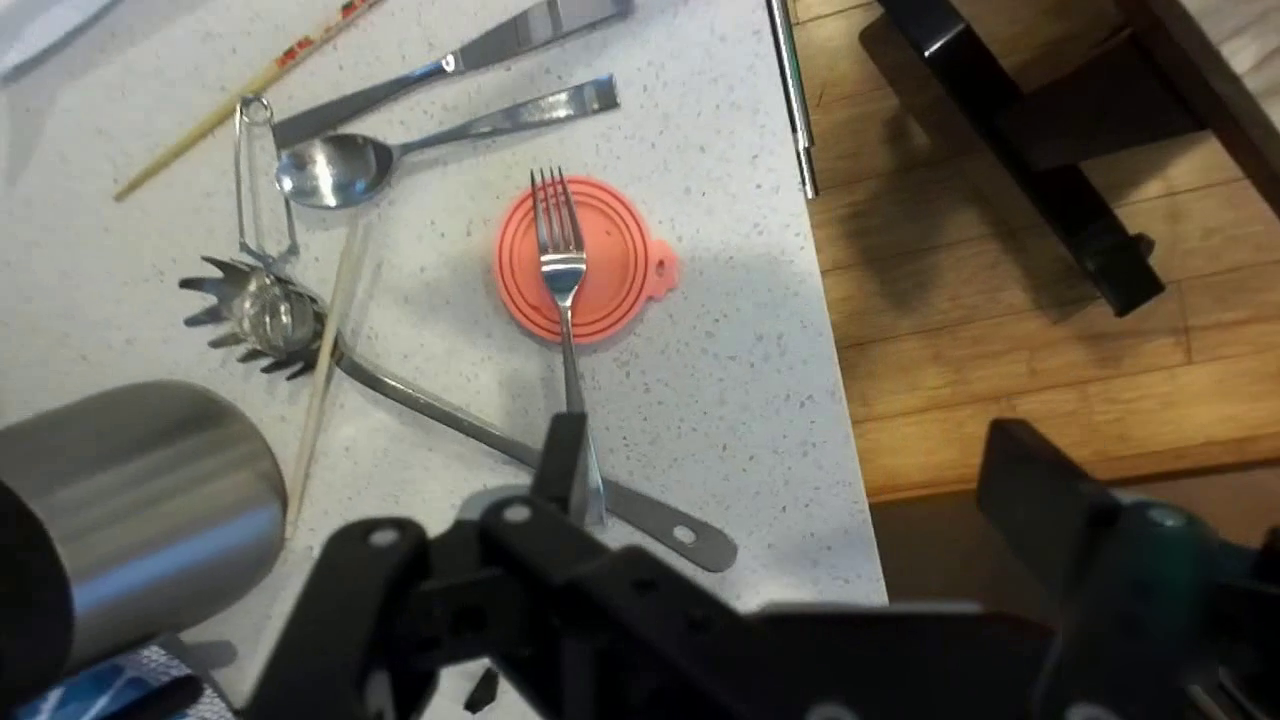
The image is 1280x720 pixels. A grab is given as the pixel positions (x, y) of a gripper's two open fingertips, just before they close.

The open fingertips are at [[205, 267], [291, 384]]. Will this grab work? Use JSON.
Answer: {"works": true}

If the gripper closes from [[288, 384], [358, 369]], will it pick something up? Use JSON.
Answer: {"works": true}

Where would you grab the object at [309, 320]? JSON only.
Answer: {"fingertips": [[233, 354], [327, 266]]}

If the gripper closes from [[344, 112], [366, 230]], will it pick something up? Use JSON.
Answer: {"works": true}

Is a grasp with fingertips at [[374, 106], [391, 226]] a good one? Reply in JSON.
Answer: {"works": false, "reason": "slips"}

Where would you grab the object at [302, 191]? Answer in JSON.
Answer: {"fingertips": [[329, 124], [367, 224]]}

